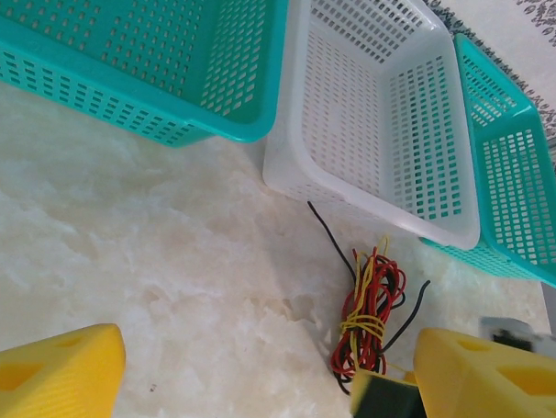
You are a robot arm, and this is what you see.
<question>Is the point at [488, 124] more remote from the camera than the point at [283, 105]?</question>
<answer>Yes.</answer>
<question>If I drew a straight line from the white basket at [346, 99] to the point at [488, 124], how long would it be? Reply in plain English.</question>
<answer>I'd say 14.3 inches.</answer>
<question>The white basket at [346, 99] — depth? Reply in plain English.</question>
<answer>19.7 inches from the camera.</answer>
<question>which one closer to camera, the point at [156, 163] or the point at [470, 346]? Reply in plain English.</question>
<answer>The nearer one is the point at [470, 346].</answer>
<question>Camera-to-point at [198, 243] range? Reply in plain English.</question>
<answer>Its depth is about 12.5 inches.</answer>
<question>I want the one farther from the camera, the point at [467, 284] or the point at [146, 231]. Reply in plain English.</question>
<answer>My answer is the point at [467, 284].</answer>
<question>I'd like to know the distance between the point at [467, 284] and the point at [198, 243]. Reply in plain English.</question>
<answer>About 17.3 inches, straight-line.</answer>
